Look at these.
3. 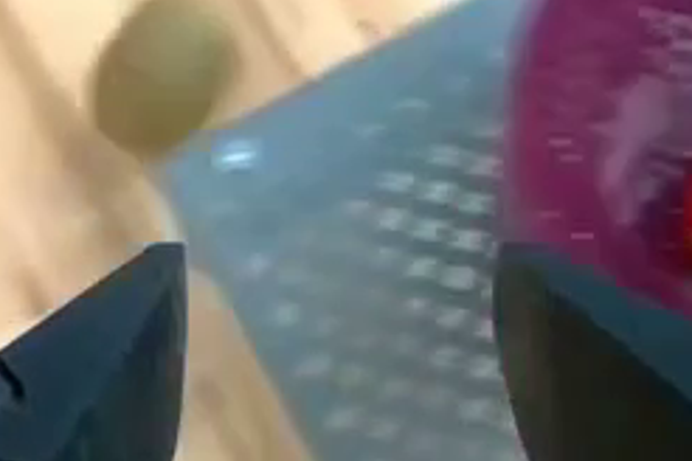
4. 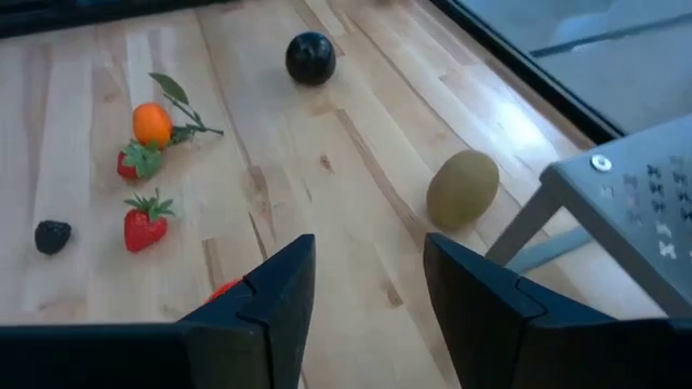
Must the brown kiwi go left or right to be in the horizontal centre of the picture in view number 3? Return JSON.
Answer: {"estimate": "right"}
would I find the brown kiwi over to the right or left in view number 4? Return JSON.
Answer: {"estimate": "right"}
